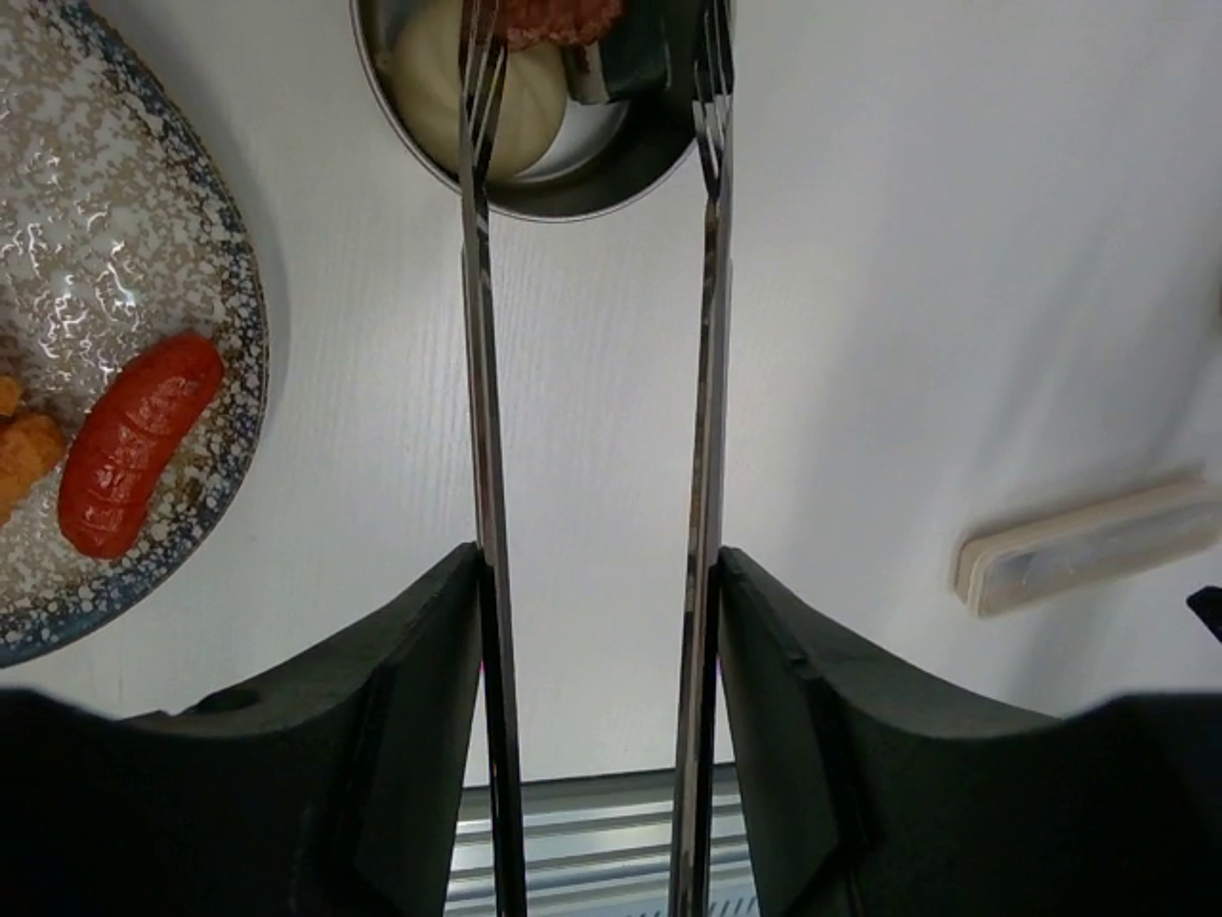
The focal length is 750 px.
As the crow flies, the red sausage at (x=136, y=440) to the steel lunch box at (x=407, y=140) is 139 mm.
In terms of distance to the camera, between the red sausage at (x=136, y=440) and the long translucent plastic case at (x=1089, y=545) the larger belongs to the long translucent plastic case.
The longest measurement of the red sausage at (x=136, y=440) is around 89 mm.
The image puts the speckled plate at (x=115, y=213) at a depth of 246 mm.
